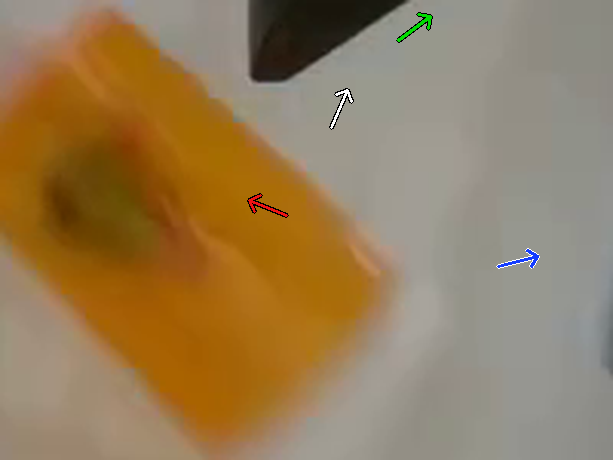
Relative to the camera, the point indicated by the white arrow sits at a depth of 191 mm.
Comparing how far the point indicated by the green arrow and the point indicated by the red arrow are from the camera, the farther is the point indicated by the green arrow.
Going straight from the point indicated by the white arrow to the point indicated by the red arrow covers 47 mm.
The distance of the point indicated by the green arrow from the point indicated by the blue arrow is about 57 mm.
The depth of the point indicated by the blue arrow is 167 mm.
